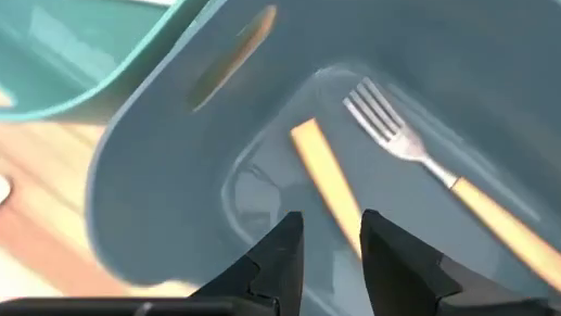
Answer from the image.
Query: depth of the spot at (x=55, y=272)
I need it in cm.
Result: 24.5 centimetres
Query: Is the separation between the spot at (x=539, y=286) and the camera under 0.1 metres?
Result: no
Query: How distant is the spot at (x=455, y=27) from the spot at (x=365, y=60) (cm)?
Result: 7.4 centimetres
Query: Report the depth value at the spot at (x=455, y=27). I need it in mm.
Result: 167 millimetres
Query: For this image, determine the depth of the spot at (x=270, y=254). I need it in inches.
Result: 3.0 inches
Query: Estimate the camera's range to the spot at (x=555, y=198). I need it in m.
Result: 0.209 metres
